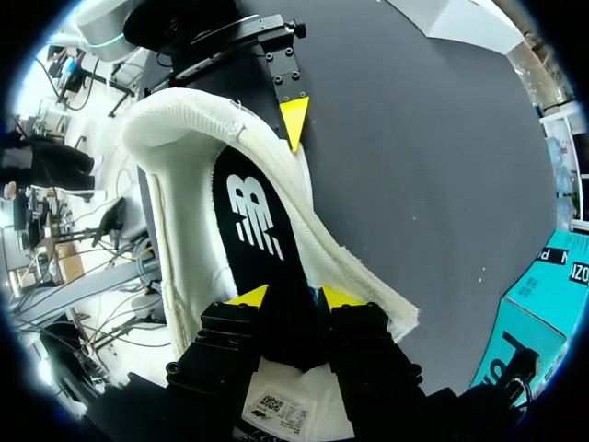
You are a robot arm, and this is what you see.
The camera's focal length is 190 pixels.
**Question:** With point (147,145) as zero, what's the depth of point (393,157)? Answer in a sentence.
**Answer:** Measured from the camera, point (393,157) sits behind point (147,145) by 8.4 centimeters.

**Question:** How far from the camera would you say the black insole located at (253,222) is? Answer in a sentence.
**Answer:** The black insole located at (253,222) lies at roughly 12.6 centimeters from the camera.

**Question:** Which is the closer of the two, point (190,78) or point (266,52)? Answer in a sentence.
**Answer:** Looking at point (190,78) and point (266,52), what sits nearer the lens is point (266,52).

